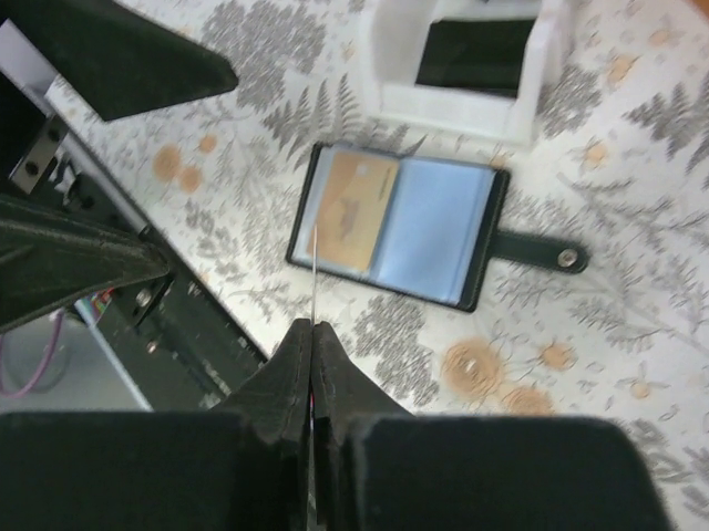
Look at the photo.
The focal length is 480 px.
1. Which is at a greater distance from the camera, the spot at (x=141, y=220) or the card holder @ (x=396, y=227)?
spot at (x=141, y=220)
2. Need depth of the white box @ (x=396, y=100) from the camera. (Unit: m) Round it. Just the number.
0.34
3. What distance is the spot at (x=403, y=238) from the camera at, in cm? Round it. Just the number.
35
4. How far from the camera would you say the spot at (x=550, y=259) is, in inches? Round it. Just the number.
13
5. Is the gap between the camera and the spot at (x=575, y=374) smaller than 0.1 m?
No.
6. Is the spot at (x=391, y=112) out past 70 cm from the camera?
No.
